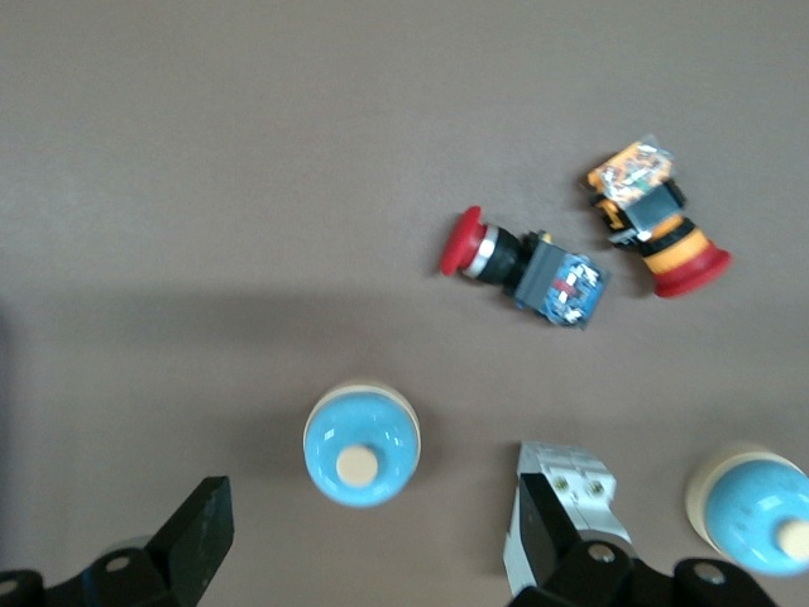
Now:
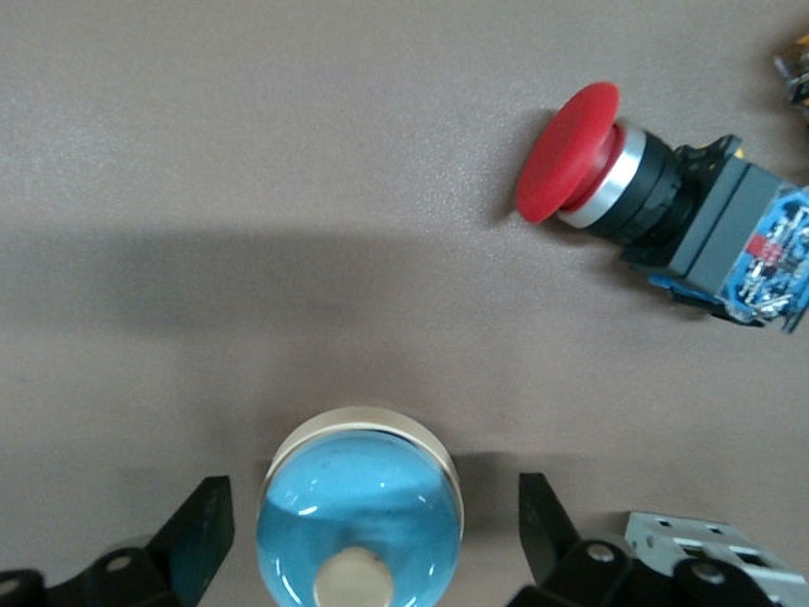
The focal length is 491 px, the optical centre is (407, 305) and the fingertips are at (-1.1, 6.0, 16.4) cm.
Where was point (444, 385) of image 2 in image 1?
[408, 366]
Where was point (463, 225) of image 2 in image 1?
[414, 277]
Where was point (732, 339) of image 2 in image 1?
[572, 336]
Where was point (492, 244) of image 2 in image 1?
[431, 287]
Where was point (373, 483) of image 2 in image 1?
[368, 416]
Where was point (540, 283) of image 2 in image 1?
[460, 308]
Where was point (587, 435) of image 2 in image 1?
[492, 394]
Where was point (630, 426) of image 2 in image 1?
[517, 388]
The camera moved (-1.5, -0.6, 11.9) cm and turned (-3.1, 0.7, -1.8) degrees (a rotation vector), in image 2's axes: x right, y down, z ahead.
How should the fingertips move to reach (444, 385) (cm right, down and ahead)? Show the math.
Same point in image 1: (408, 366)
Lens distortion: small
Without the rotation = (408, 366) rotated by (3.1, -0.7, 1.8) degrees = (401, 339)
Disparity in y = 339 − 385 = -46 px
Pixels from centre = 339 − 305 = 34 px
Depth = (focal length × move down − pixels from centre × move ahead) ÷ disparity = (491 × (-0.6) − 34 × 11.9) ÷ (-46) = (-294.6 − 404.6) ÷ (-46) = -699.2 ÷ (-46) = 15.2 cm
Right of the camera = (x − centre x) × depth ÷ focal length = (444 − 407) × 15.2 ÷ 491 = 1.1 cm
Down from the camera = (y − centre y) × depth ÷ focal length = (385 − 305) × 15.2 ÷ 491 = 2.5 cm
Offset = (right, down, depth) − fingertips = (1.1, 2.5, 15.2) − (-1.1, 6.0, 16.4) = (2.2, -3.5, -1.2) cm
Would closing now pinch that exact spot? no
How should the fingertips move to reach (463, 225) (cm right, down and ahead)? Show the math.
Same point in image 1: (414, 277)
Lens distortion: small
Without the rotation = (414, 277) rotated by (3.1, -0.7, 1.8) degrees = (409, 250)
Disparity in x = 409 − 463 = -54 px
Pixels from centre = 409 − 407 = 2 px
Depth = (focal length × move right − pixels from centre × move ahead) ÷ disparity = (491 × (-1.5) − 2 × 11.9) ÷ (-54) = (-736.5 − 23.8) ÷ (-54) = -760.3 ÷ (-54) = 14.1 cm
Right of the camera = (x − centre x) × depth ÷ focal length = (463 − 407) × 14.1 ÷ 491 = 1.6 cm
Down from the camera = (y − centre y) × depth ÷ focal length = (225 − 305) × 14.1 ÷ 491 = -2.3 cm
Offset = (right, down, depth) − fingertips = (1.6, -2.3, 14.1) − (-1.1, 6.0, 16.4) = (2.7, -8.3, -2.3) cm
Would closing now pinch that exact spot? no
